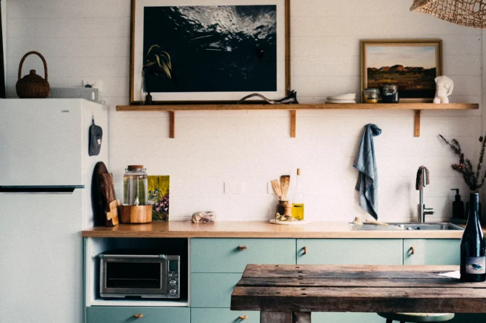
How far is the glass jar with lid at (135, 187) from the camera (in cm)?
381.4
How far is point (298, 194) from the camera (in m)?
3.81
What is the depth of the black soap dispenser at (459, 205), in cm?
370.9
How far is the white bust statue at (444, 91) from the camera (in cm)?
364.5
